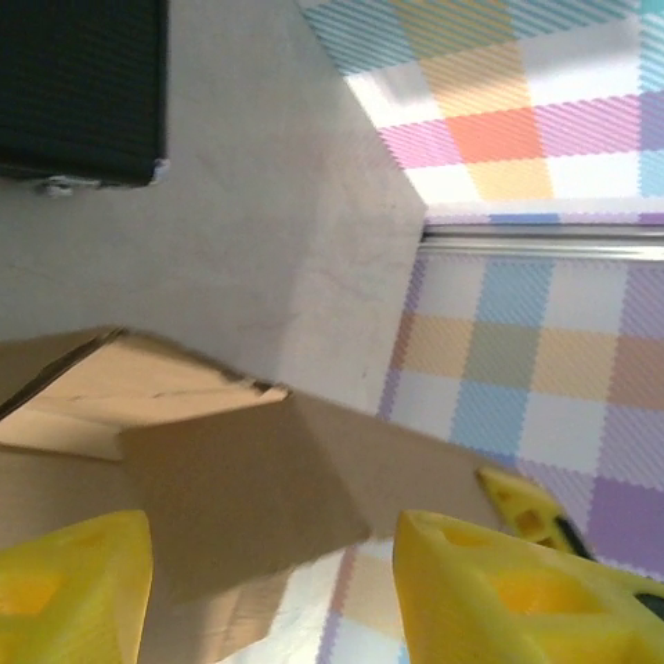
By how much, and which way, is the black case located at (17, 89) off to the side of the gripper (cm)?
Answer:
left: 10.6
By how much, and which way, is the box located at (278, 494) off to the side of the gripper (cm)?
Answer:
right: 0.2
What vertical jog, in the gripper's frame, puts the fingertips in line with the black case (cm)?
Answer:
up: 6.5
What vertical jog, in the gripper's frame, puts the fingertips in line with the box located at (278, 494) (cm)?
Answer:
down: 2.7
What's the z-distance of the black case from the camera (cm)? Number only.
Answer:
22.7
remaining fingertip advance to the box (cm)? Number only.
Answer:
4.0
